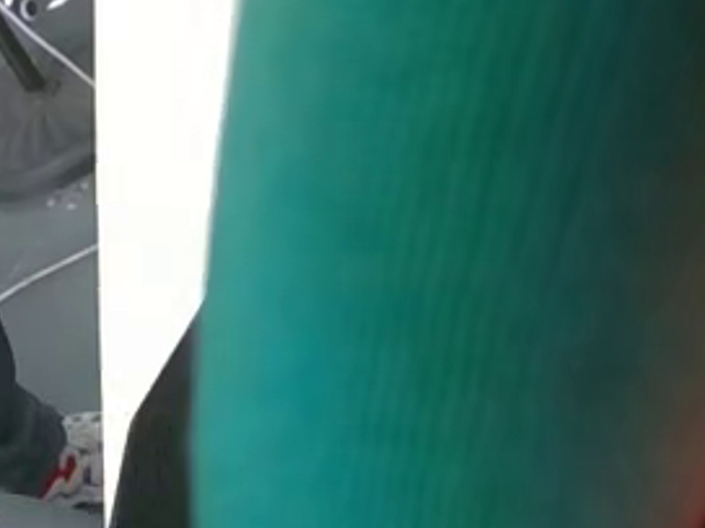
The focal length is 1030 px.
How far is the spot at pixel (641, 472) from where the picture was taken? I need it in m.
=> 0.07
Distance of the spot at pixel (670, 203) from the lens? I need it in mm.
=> 65
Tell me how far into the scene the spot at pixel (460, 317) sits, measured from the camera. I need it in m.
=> 0.06
